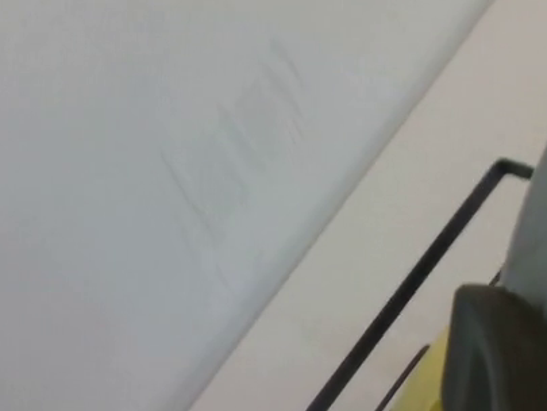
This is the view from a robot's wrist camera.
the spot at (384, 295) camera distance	60.6cm
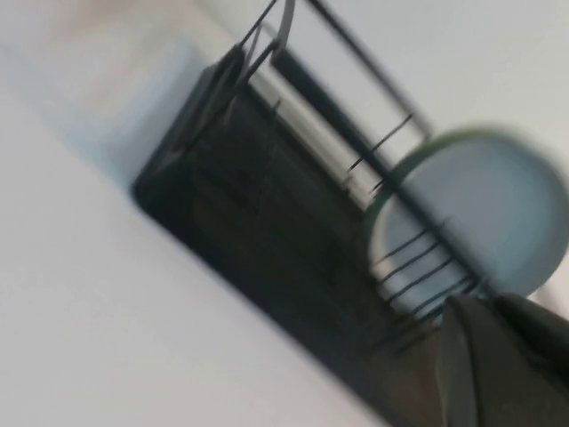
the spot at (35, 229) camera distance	29.1cm
